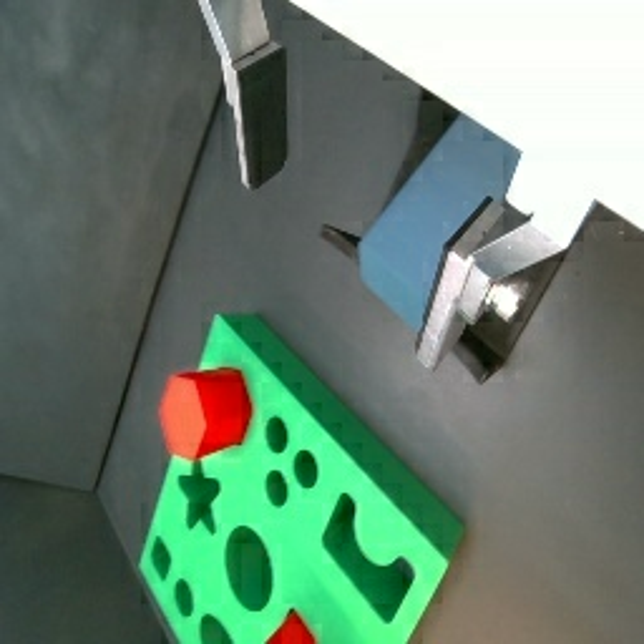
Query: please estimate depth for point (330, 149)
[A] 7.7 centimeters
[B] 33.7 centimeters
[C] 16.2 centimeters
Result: [B]
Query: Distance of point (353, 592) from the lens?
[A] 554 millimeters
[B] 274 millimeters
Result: [B]
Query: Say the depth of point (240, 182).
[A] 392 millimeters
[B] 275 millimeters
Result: [A]
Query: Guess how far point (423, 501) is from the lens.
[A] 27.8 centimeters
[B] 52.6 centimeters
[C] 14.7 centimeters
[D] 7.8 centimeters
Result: [A]
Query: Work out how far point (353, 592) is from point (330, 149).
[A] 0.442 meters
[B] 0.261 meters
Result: [B]
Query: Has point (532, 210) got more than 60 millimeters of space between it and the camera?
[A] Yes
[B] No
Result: [A]
